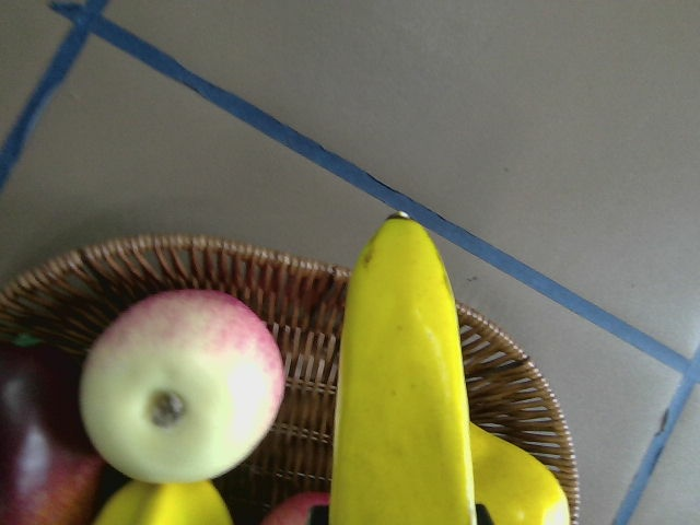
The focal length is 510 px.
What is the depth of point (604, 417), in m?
0.310
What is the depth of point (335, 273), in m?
0.232
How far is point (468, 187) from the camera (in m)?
0.290
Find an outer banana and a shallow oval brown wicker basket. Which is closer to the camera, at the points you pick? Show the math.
Outer banana: at (401, 458), depth ≈ 11.8 cm
Shallow oval brown wicker basket: at (61, 301), depth ≈ 22.7 cm
Depths: 11.8 < 22.7
Closer: outer banana
